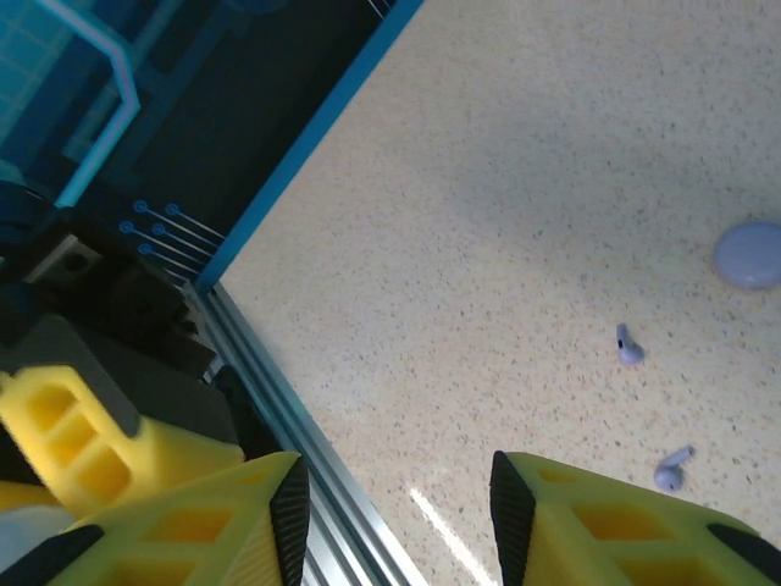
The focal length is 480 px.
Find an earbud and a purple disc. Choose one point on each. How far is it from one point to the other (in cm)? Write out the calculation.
Earbud: at (630, 353), depth ≈ 35.7 cm
Purple disc: at (747, 255), depth ≈ 32.8 cm
Offset in the image plane ≈ 9.8 cm
Depth offset = 35.7 - 32.8 = 2.9 cm
Distance = √(offset in the image plane² + depth offset²) = √(9.8² + 2.9²) = 10.2 cm
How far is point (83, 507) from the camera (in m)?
0.102
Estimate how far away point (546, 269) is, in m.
0.432
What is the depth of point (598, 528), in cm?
6.9
